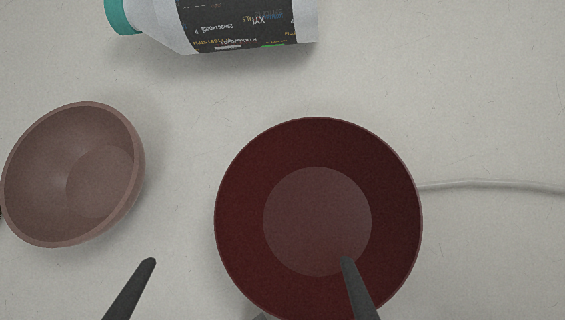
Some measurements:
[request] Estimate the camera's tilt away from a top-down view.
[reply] 19°.
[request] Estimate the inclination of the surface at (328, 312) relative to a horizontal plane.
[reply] 61°.
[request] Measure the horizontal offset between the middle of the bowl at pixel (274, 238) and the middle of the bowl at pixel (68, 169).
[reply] 16 centimetres.
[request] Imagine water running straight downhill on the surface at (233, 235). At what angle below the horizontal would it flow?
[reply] 58°.
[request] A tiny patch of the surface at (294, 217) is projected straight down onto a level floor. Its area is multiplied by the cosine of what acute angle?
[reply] 0°.
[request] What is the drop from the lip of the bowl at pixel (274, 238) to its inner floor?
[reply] 3 centimetres.
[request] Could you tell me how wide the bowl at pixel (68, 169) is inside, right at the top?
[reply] 9 centimetres.
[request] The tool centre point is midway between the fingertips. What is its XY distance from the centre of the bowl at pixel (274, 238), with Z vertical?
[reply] 3 centimetres.
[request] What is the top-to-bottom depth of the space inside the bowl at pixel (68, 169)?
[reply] 3 centimetres.
